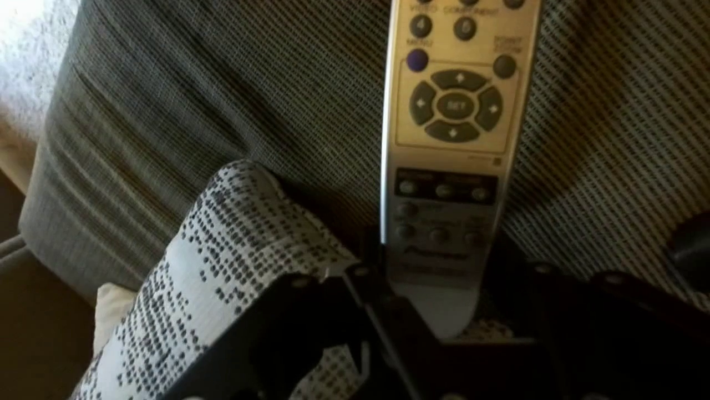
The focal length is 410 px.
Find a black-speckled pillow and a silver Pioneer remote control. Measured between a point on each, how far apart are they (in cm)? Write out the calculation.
Black-speckled pillow: pixel (250, 238), depth ≈ 33.1 cm
Silver Pioneer remote control: pixel (462, 40), depth ≈ 10.9 cm
Difference across the image ≈ 13.6 cm
Depth difference = 33.1 − 10.9 = 22.2 cm
Distance = √(difference across the image² + depth difference²) = √(13.6² + 22.2²) = 26.0 cm
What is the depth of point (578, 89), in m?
0.258
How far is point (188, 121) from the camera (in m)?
0.399
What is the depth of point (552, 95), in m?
0.264
